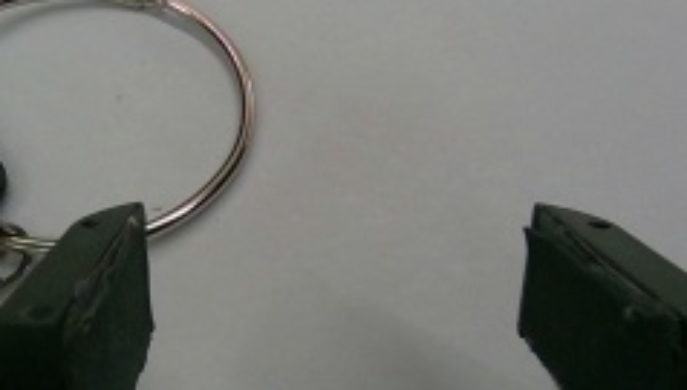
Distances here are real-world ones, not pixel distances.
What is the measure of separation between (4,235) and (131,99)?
0.049 metres

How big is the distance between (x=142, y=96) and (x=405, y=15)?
3.06 inches

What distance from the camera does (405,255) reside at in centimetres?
14.2

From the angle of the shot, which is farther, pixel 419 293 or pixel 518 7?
pixel 518 7

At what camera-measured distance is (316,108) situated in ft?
0.532

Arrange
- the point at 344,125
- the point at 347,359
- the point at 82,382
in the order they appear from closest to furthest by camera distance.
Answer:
the point at 82,382 < the point at 347,359 < the point at 344,125

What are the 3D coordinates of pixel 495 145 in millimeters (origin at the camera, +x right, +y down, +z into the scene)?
(37, -12, 161)

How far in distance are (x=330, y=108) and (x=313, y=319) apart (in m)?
0.057

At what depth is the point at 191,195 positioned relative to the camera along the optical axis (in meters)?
0.143

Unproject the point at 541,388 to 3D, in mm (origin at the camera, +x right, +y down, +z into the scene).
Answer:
(39, 39, 129)

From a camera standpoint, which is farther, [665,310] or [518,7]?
[518,7]

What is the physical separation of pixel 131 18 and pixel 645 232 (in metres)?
0.144

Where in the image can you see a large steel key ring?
(105, 96)

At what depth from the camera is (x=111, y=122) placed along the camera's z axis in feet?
0.505

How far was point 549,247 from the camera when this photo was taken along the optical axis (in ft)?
0.288

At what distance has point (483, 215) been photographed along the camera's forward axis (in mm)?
149

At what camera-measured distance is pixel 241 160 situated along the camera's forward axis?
15.1cm

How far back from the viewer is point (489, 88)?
17.1cm
